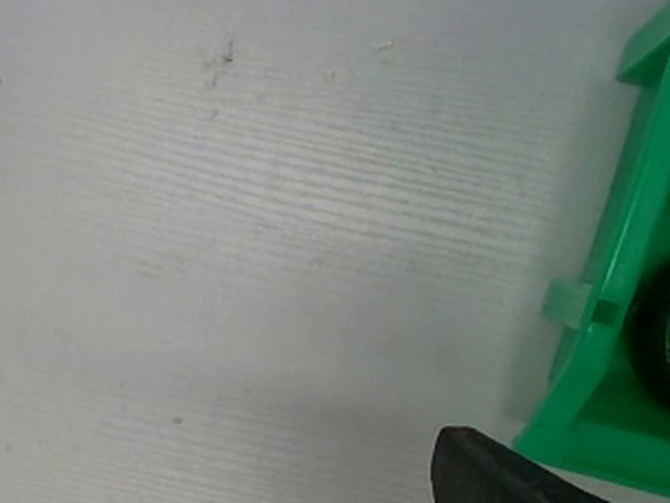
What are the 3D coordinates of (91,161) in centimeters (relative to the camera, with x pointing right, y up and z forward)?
(-9.9, 3.7, 34.5)

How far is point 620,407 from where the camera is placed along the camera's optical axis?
0.302m

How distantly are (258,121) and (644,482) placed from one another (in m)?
0.191

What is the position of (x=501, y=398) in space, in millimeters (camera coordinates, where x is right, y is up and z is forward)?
(63, -57, 334)

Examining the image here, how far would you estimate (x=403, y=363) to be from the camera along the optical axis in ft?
1.104

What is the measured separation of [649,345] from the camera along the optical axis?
298 millimetres

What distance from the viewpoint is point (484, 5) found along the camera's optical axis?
1.108ft

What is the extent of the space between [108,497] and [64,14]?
7.83 inches

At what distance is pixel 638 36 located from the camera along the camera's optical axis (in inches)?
12.59

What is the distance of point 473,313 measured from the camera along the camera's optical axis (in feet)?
1.101

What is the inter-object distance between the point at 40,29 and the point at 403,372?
20.1 centimetres

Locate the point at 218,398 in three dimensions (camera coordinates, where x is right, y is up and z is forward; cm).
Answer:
(-4.7, -5.9, 34.1)

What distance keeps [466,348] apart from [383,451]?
0.051 meters

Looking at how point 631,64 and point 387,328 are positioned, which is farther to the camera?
point 387,328

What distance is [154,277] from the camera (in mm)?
343

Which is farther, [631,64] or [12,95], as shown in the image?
[12,95]

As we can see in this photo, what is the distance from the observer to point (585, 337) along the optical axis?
25.8cm

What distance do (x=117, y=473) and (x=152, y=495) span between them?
1.7cm

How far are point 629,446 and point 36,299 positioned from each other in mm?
232

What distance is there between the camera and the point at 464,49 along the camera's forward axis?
33.8 centimetres
